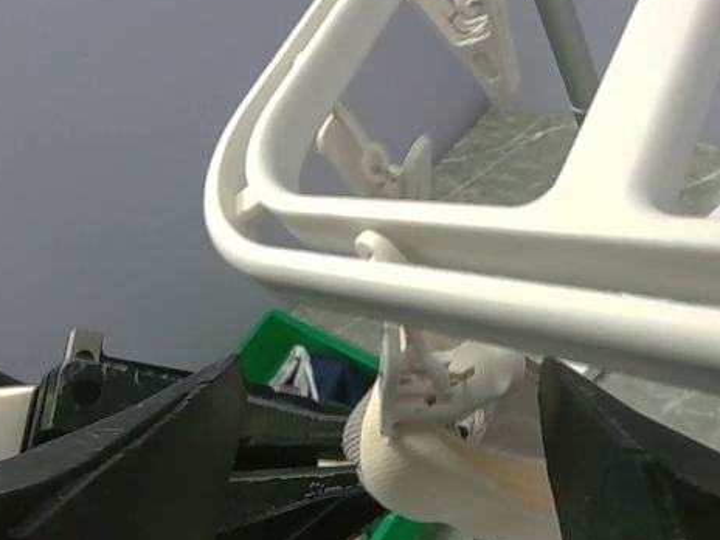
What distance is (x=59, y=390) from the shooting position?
0.611 ft

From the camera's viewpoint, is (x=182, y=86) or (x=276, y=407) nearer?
(x=276, y=407)

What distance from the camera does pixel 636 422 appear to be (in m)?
0.10

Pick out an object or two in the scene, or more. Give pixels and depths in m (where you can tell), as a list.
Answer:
- hanger [554,245]
- underwear [461,474]: 0.146 m

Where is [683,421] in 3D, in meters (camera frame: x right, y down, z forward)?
(0.275, 0.128, 0.491)

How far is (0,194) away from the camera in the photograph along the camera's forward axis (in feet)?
2.31

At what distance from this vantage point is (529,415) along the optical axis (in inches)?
6.72

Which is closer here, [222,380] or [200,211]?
[222,380]

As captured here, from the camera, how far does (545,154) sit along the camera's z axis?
32.22 inches

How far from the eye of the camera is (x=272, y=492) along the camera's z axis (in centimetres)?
17.9

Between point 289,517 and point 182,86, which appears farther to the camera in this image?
point 182,86

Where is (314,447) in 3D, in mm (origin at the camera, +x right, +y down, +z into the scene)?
(-14, 56, 190)

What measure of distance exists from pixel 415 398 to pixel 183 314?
75.3 centimetres

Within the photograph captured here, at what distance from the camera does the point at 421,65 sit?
911 mm

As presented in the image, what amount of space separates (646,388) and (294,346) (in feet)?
1.43

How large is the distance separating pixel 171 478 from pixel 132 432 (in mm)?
14

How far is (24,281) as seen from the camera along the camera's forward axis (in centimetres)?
74.1

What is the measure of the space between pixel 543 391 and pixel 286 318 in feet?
2.23
